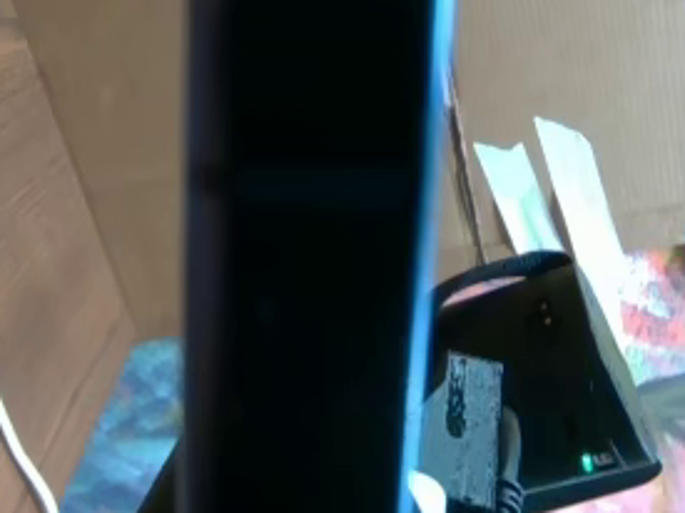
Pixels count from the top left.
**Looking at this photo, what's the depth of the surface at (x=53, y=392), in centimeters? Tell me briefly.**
The surface at (x=53, y=392) is at a depth of 78.9 cm.

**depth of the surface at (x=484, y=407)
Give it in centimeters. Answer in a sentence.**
In camera coordinates, the surface at (x=484, y=407) has a depth of 21.8 cm.

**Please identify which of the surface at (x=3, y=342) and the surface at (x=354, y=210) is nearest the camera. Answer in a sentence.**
Measured from the camera, the closer of the surface at (x=3, y=342) and the surface at (x=354, y=210) is the surface at (x=354, y=210).

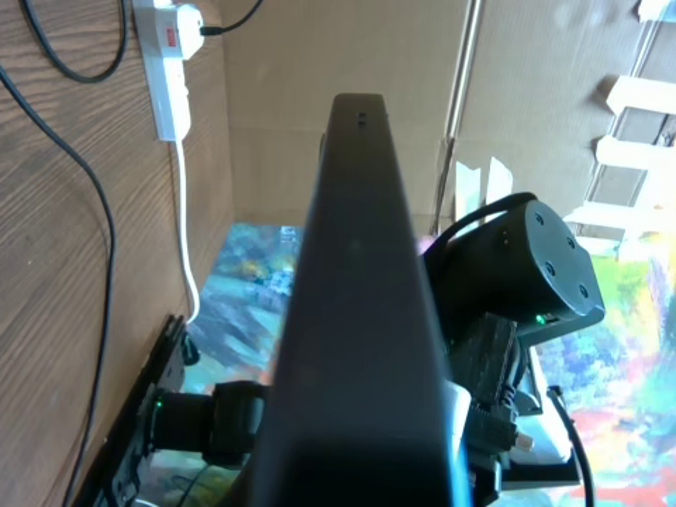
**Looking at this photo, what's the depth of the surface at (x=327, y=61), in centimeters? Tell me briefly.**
The surface at (x=327, y=61) is at a depth of 84.3 cm.

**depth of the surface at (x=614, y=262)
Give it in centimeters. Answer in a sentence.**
In camera coordinates, the surface at (x=614, y=262) has a depth of 107.7 cm.

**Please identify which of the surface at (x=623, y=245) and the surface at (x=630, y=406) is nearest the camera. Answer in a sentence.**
Measured from the camera, the closer of the surface at (x=623, y=245) and the surface at (x=630, y=406) is the surface at (x=623, y=245).

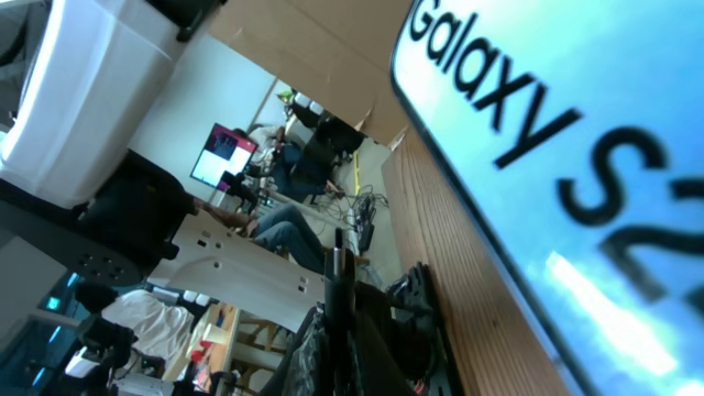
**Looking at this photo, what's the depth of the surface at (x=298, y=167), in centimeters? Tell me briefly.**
The surface at (x=298, y=167) is at a depth of 366.2 cm.

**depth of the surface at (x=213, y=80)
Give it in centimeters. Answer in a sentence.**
In camera coordinates, the surface at (x=213, y=80) has a depth of 354.3 cm.

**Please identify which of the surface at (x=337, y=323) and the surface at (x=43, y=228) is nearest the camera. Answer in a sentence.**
Measured from the camera, the closer of the surface at (x=337, y=323) and the surface at (x=43, y=228) is the surface at (x=337, y=323).

